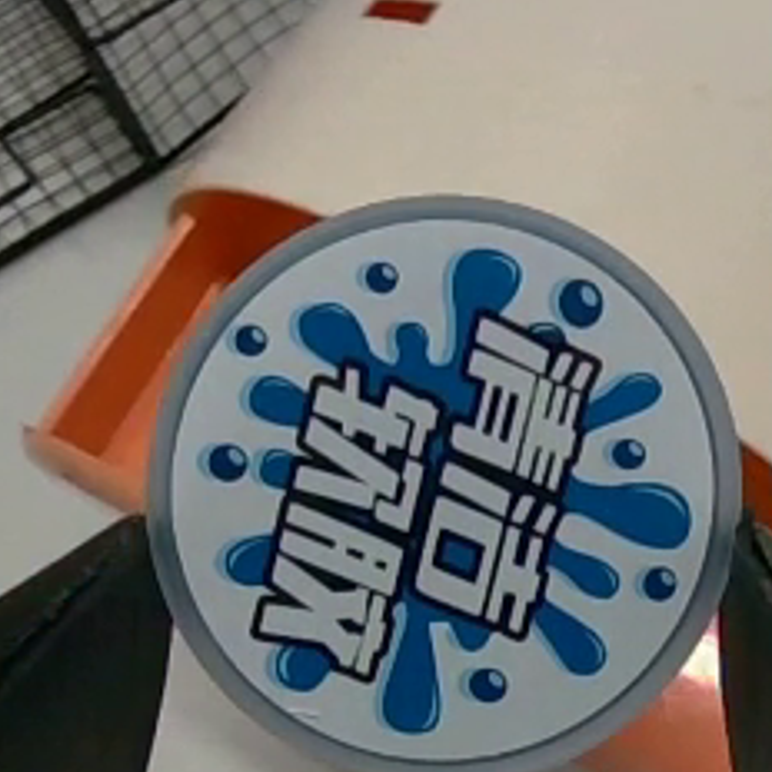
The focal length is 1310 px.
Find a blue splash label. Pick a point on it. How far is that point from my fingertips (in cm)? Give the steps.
Where the fingertips would meet: at (448, 554), depth ≈ 14.9 cm
Blue splash label: at (447, 474), depth ≈ 14.0 cm
Forward = object depth - fingertip depth = 14.0 - 14.9 = -0.9 cm
Right of the fingertips ≈ 0.0 cm
Down from the fingertips ≈ -1.0 cm
Total distance = √(forward² + right² + down²) = √((-0.9)² + 0.0² + (-1.0)²) = 1.3 cm
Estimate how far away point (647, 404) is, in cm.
14.1
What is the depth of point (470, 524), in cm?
14.1
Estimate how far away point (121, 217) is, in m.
0.573
